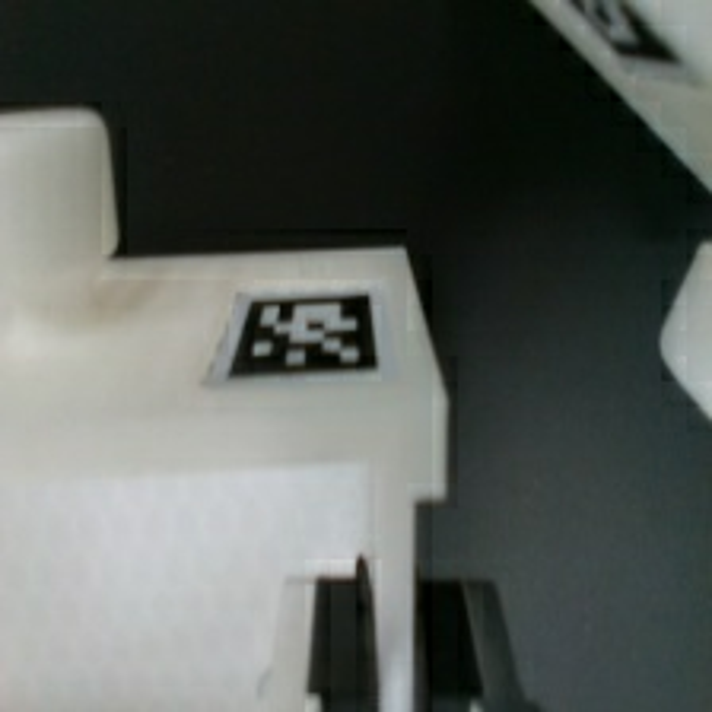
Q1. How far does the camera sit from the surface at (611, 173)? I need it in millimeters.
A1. roughly 101 mm

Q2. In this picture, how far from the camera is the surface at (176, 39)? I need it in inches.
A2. roughly 4.0 in

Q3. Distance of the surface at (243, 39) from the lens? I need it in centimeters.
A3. roughly 10.1 cm

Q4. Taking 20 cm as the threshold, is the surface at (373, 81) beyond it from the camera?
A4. no

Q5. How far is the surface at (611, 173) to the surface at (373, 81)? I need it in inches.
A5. roughly 1.9 in

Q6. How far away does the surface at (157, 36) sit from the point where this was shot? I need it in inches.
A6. roughly 4.0 in

